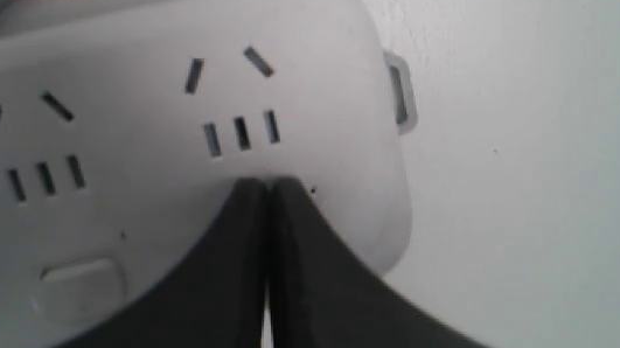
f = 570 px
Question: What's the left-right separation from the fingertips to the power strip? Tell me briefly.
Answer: About 3.8cm left, I think.

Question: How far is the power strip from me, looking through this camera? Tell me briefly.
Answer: 10.9cm or so.

